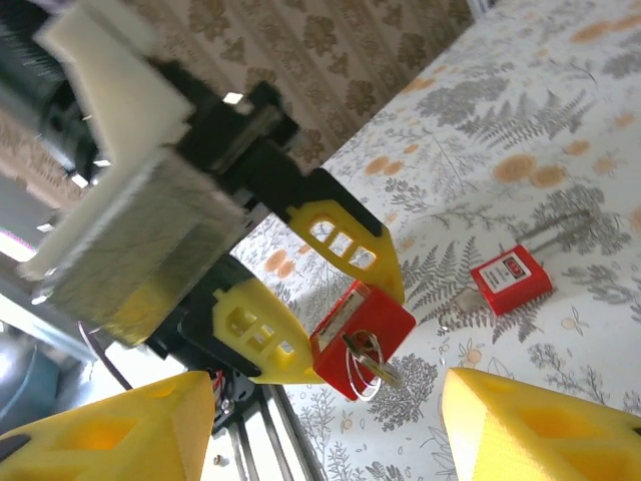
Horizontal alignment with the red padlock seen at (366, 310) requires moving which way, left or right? The red padlock seen at (366, 310)? right.
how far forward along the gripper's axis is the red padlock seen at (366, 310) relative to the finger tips The red padlock seen at (366, 310): 48 millimeters.
